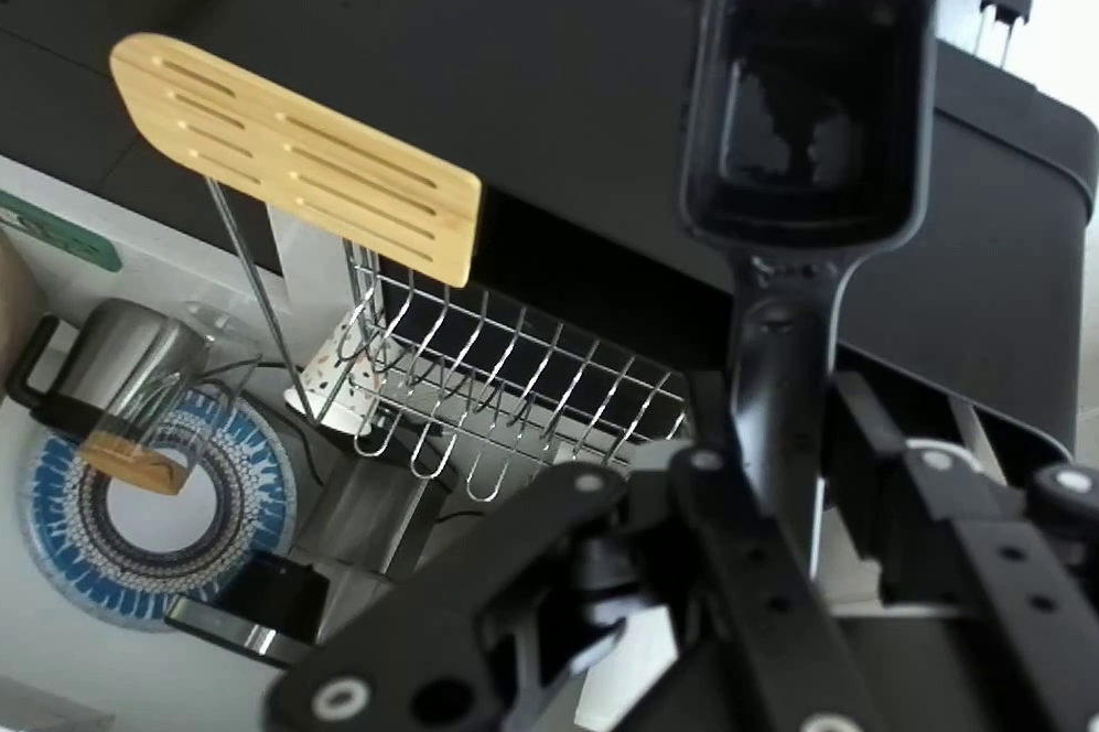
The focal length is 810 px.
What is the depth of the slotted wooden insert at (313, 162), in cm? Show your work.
Physical size ~ 11.0 cm
Edges: (112, 71), (474, 236)
Size in pixels = sqrt((474 - 112)**2 + (236 - 71)**2) = 398 px
Distance = focal length * physical size / size in pixels = 810 * 11.0 / 398 = 22.4 cm
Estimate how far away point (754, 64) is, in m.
0.142
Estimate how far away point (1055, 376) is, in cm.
24.5
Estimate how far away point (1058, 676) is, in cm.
7.5
